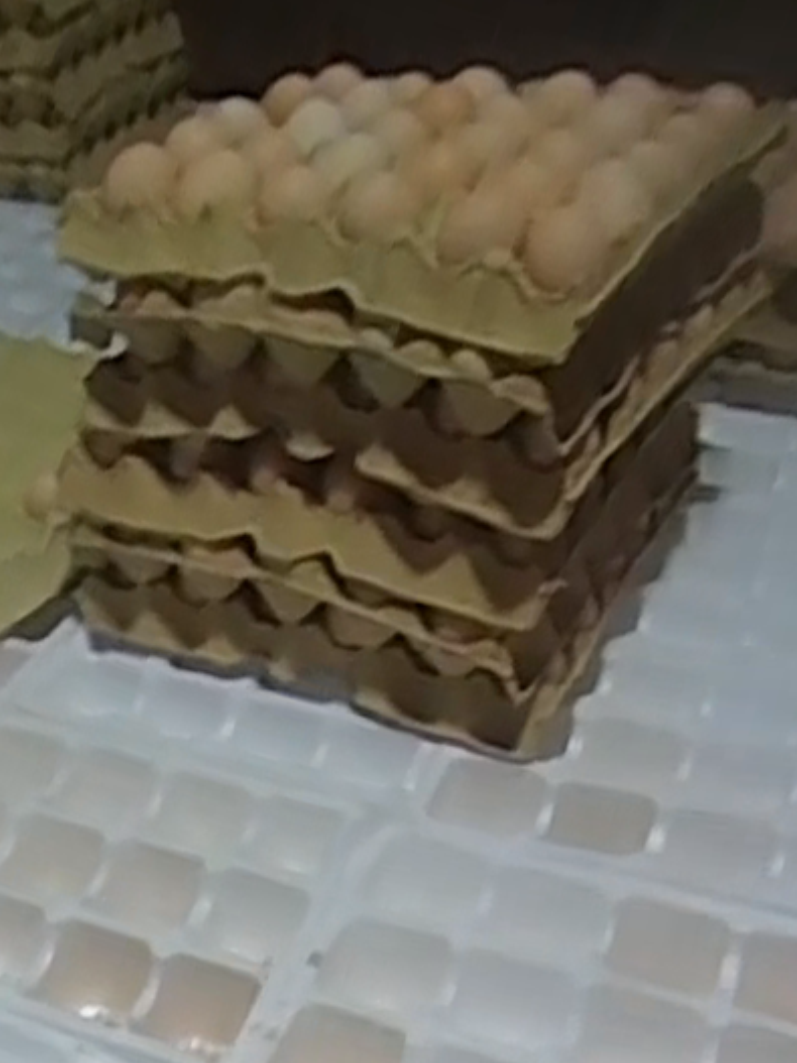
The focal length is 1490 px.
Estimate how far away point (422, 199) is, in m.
0.74
